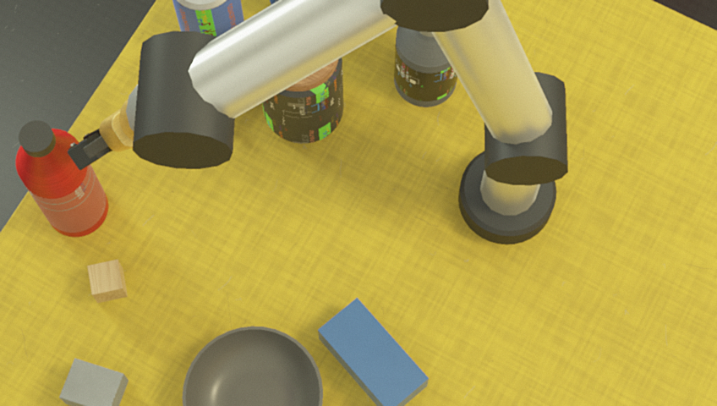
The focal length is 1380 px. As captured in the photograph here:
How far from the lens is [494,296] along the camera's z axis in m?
1.349

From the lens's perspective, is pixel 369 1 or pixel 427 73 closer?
pixel 369 1

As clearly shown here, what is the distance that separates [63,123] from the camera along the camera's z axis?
2.264 metres

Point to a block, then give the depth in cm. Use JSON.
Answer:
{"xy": [107, 281], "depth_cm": 132.5}

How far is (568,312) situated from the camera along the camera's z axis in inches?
52.90

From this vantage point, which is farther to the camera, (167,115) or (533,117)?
(533,117)

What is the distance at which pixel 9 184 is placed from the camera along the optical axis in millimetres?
2227

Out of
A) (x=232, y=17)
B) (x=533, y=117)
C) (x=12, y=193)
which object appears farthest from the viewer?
(x=12, y=193)

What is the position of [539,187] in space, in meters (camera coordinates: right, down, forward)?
(0.178, -0.015, 1.350)

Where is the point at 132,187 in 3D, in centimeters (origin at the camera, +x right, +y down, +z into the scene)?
(-22.8, -1.6, 138.9)

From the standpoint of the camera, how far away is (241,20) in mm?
1401

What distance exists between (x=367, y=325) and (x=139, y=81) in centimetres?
40.8

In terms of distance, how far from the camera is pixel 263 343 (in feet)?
4.320

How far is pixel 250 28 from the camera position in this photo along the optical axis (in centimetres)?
95.9

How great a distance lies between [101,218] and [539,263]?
0.437 meters

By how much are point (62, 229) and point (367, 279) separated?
303mm

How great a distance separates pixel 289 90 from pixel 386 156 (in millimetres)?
156

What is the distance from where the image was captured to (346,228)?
137.4cm
